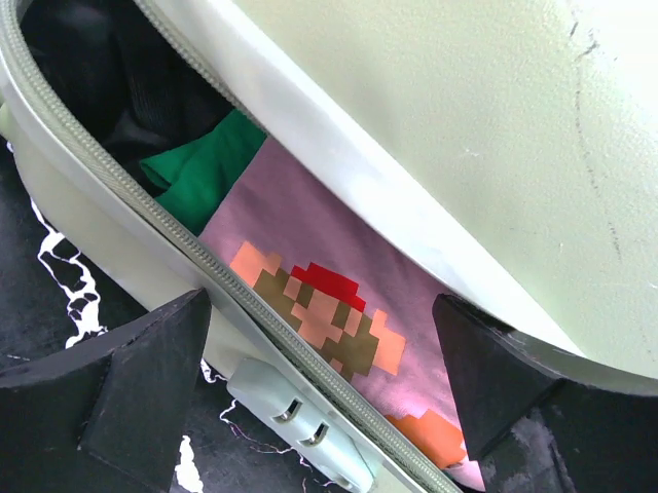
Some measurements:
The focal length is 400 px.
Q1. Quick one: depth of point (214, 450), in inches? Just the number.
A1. 9

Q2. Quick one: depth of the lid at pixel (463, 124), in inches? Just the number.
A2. 4

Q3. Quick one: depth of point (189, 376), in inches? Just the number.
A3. 5

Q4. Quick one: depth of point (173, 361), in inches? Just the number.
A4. 4

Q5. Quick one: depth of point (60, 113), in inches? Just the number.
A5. 5

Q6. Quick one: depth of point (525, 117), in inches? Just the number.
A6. 4

